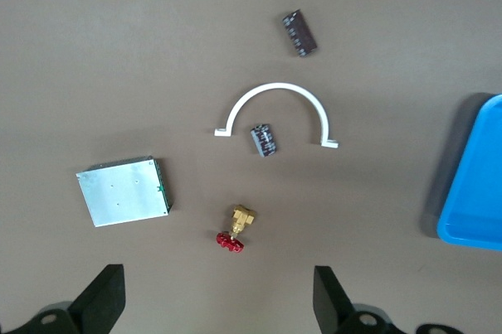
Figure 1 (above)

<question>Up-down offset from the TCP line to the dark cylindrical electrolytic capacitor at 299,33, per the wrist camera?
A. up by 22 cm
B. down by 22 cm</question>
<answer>A</answer>
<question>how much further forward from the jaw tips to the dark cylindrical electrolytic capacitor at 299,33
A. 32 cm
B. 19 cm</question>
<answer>A</answer>
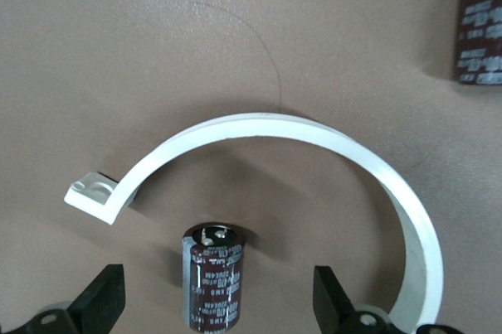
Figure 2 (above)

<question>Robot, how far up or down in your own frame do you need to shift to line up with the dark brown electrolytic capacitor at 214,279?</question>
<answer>up by 1 cm</answer>
